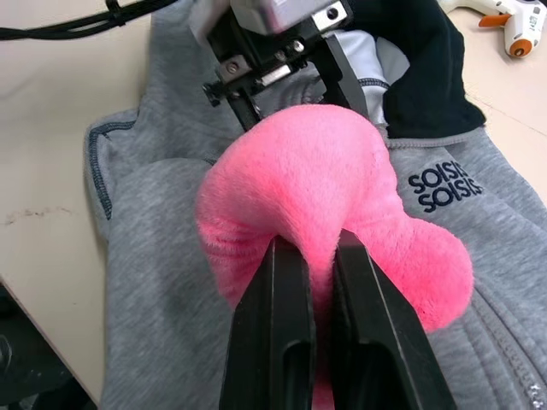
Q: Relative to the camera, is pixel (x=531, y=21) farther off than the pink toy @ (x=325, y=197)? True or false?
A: True.
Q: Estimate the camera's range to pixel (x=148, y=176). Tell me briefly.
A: It's roughly 7.4 in from the lens.
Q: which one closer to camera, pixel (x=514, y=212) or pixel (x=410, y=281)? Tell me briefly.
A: The nearer one is pixel (x=410, y=281).
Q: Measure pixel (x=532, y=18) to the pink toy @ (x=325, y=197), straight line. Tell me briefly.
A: roughly 18.7 in
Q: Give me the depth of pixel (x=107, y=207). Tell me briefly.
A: Close to 7.6 in.
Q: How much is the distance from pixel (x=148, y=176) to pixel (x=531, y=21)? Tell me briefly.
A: It comes to 18.0 in.
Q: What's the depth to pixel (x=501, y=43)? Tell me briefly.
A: About 15.6 in.
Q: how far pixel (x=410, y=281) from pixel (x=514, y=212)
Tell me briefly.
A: I get 5.3 in.
